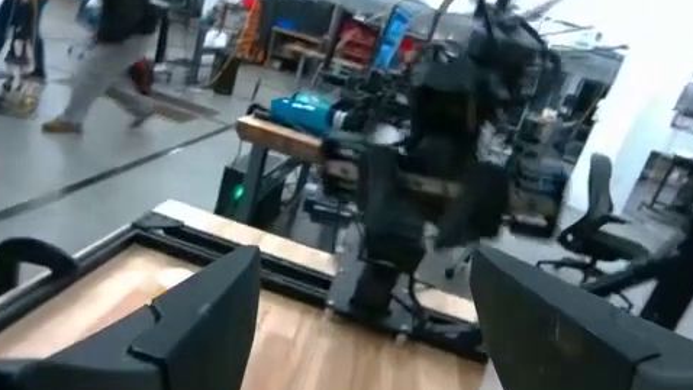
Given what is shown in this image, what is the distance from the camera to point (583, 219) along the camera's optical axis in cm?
320.2

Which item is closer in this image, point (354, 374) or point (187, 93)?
point (354, 374)

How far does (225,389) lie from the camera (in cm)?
8.1

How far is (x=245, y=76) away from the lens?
524.0 cm

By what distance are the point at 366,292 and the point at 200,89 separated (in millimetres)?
5177

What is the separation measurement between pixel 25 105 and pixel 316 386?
383.0 cm

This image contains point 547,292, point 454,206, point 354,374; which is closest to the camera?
point 547,292

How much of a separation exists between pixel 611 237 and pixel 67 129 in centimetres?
392.0

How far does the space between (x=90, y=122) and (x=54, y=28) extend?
1.870m

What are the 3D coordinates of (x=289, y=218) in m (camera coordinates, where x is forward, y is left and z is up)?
(2.749, 0.338, -0.135)

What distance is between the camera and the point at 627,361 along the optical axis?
0.201ft

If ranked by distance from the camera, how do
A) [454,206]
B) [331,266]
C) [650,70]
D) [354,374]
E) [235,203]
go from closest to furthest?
1. [454,206]
2. [354,374]
3. [331,266]
4. [235,203]
5. [650,70]

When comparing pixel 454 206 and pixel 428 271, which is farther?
pixel 428 271

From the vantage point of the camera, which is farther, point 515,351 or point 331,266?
point 331,266

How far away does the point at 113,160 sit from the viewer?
3196 mm

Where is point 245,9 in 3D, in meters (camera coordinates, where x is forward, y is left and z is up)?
(5.019, 1.097, 2.015)

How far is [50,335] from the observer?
0.484 metres

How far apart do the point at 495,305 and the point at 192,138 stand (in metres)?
4.387

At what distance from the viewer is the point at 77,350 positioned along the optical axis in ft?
0.197

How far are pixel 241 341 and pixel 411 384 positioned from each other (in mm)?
551

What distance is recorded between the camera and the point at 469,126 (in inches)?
14.39

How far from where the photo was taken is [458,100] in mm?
363

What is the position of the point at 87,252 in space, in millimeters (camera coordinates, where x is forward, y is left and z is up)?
(617, 348, -78)
